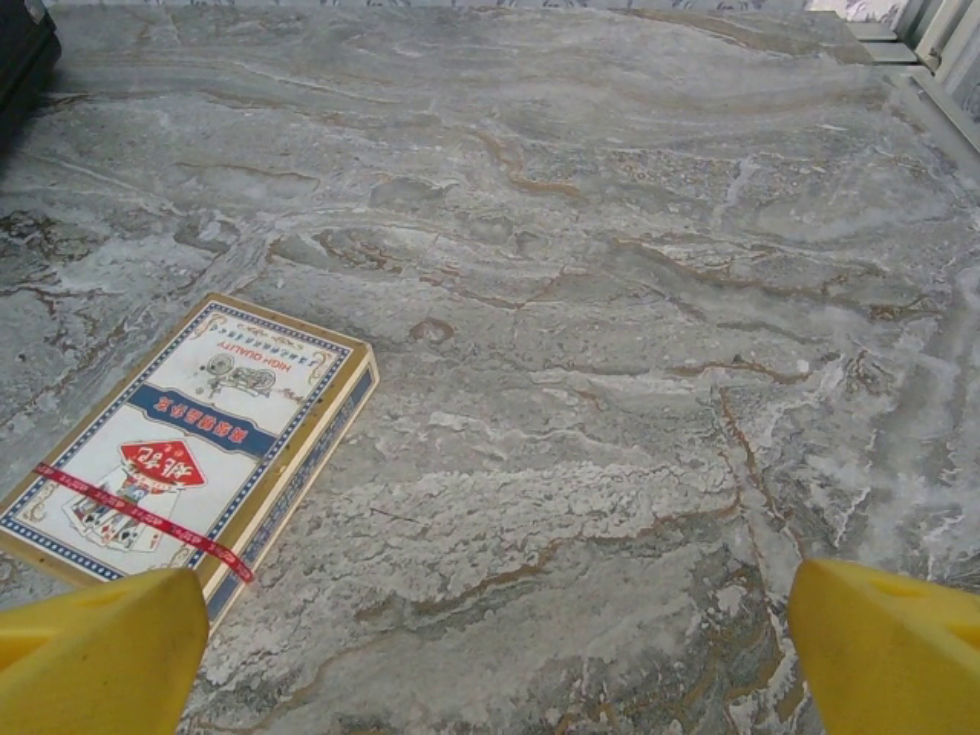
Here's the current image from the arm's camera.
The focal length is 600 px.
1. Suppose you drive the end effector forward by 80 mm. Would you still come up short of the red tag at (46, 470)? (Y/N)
N
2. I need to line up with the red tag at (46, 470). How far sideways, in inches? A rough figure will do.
left 4
